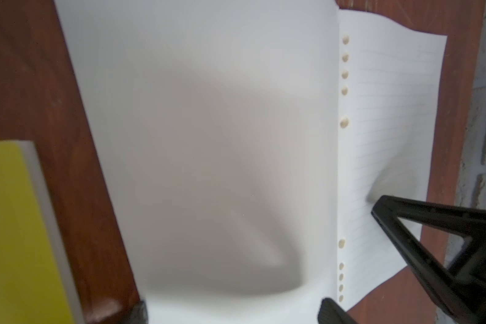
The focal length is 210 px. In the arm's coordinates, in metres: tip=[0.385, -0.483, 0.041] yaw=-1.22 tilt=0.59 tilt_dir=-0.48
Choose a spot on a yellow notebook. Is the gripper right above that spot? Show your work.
Yellow notebook: pixel (11, 318)
Going straight down, the gripper lands at: (220, 281)
Gap right in the image ≈ -0.083 m
Gap up in the image ≈ 0.008 m (measured parallel to the ground, though from here the point appears below the landing spot)
Image right, in the arm's axes = (cos(yaw), sin(yaw)) = (cos(-1.22), sin(-1.22)) = (0.344, -0.939)
Image up, in the arm's axes = (-sin(yaw), cos(yaw)) = (0.939, 0.344)
Move = gap right × image right + gap up × image up = -0.083 × (0.344, -0.939) + 0.008 × (0.939, 0.344) = (-0.021, 0.081) m
New position = tip + move = (0.385, -0.483) + (-0.021, 0.081) = (0.364, -0.402) m
Length of the move = √((-0.021)² + 0.081²) = 0.084 m
Lined up (within 0.02 m)? 0.084 ≥ 0.02, so no
